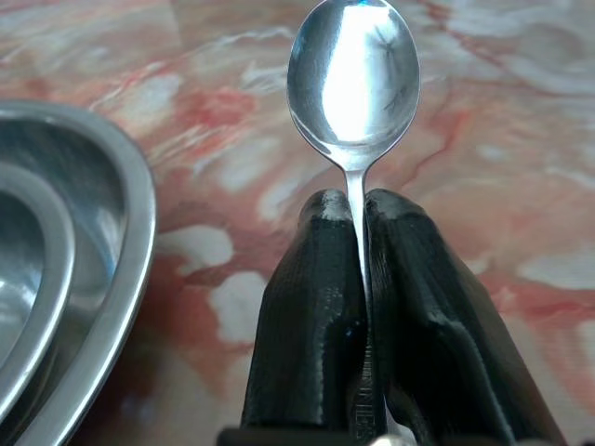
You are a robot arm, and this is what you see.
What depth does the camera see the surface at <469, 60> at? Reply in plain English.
240 millimetres.
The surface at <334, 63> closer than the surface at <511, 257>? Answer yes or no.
yes
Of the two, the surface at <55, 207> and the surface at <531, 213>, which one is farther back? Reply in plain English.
Looks like the surface at <531, 213>.
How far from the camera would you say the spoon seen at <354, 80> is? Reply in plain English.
Roughly 112 millimetres from the viewpoint.
